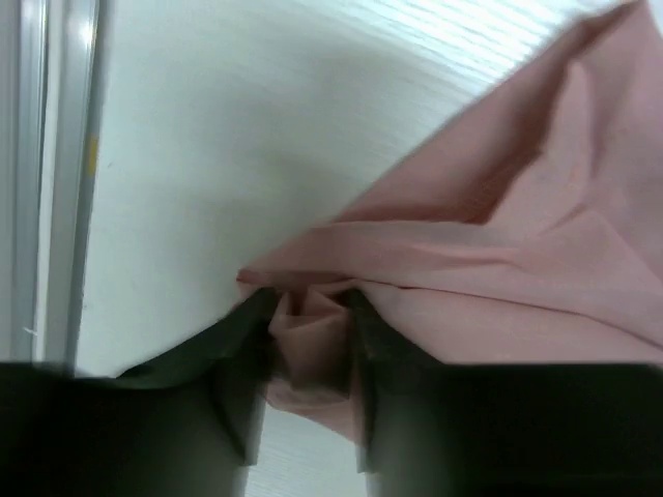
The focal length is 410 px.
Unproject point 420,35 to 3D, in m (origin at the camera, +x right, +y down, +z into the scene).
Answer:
(0.029, -0.064, 0.119)

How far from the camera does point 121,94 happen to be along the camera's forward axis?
135 mm

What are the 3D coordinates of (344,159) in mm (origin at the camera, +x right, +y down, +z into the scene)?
(7, -31, 136)

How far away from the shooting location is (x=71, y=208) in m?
0.15

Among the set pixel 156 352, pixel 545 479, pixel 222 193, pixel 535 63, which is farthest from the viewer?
pixel 156 352

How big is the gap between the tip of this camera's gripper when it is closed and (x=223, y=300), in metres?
0.04

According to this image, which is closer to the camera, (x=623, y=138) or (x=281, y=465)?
(x=623, y=138)

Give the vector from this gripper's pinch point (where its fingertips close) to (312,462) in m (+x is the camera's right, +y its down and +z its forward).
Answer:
(0.000, 0.084, 0.045)

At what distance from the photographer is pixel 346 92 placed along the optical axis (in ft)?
0.42

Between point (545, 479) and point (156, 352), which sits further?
point (156, 352)

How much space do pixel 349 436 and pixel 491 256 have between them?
0.10 m

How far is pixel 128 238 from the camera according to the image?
0.16m

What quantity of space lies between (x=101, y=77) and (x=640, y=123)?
0.17m

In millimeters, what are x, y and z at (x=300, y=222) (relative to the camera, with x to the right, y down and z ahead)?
(-8, -11, 146)

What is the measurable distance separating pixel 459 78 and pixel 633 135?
5.3 centimetres

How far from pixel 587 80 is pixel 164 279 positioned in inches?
6.22

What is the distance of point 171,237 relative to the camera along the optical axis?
154 millimetres

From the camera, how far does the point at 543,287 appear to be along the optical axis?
0.451 ft

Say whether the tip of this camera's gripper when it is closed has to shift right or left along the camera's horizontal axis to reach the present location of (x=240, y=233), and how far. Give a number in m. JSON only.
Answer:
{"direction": "left", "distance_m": 0.025}

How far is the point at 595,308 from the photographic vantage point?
139 mm

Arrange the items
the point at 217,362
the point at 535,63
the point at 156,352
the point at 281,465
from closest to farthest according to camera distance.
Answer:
the point at 217,362
the point at 535,63
the point at 156,352
the point at 281,465

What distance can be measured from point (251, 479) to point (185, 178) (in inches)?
6.06

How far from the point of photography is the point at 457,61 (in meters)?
0.12

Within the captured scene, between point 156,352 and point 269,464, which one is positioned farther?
point 269,464

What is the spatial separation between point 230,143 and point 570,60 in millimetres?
106

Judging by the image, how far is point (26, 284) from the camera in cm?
17.1

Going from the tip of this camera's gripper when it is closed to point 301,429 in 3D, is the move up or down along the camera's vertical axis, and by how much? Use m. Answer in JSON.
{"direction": "down", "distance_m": 0.064}
